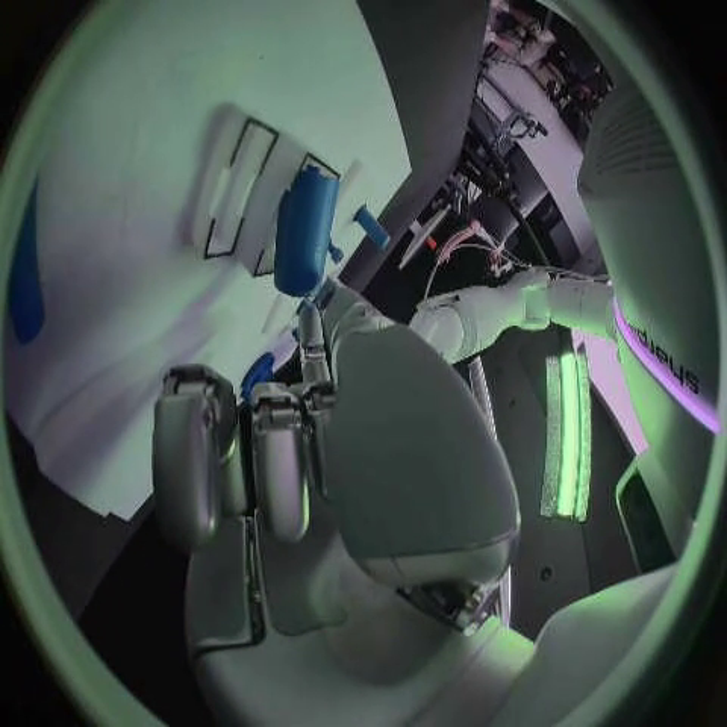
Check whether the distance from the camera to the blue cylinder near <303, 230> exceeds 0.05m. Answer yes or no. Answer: Yes
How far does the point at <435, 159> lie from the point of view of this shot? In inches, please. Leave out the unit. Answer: 11.4
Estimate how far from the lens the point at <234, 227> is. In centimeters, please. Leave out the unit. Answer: 8.4
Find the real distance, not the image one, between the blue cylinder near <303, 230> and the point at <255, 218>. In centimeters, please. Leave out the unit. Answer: 2.8
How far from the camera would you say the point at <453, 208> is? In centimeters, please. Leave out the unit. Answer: 116.5
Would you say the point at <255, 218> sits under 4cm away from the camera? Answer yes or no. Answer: No
